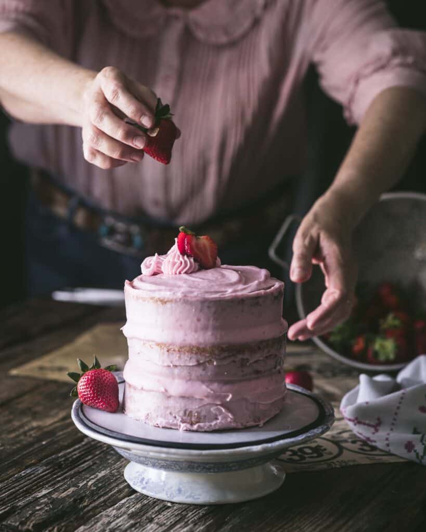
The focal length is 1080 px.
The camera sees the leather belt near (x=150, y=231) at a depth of 1.52 meters.
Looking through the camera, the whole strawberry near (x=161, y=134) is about 0.97 meters away.
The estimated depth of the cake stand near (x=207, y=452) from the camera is 0.85 meters.
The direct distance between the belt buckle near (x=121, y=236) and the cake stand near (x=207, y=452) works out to 0.71 meters.
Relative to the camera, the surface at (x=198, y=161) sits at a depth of 1.50 meters.
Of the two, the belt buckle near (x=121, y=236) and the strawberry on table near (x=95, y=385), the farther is the belt buckle.
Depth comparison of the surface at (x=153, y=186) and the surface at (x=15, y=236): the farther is the surface at (x=15, y=236).
